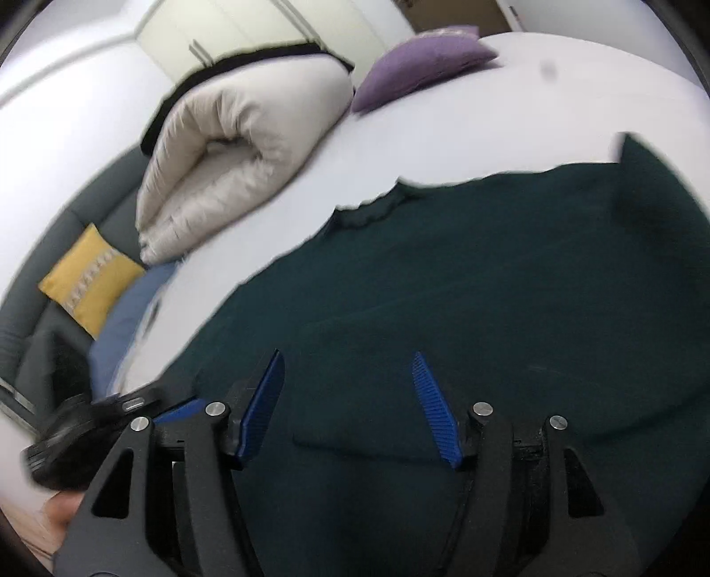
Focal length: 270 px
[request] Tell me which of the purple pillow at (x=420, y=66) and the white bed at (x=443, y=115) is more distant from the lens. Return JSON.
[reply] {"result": "purple pillow"}
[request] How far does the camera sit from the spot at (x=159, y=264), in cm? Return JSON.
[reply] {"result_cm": 86.7}
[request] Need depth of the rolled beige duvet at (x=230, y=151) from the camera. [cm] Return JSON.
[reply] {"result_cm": 59.7}
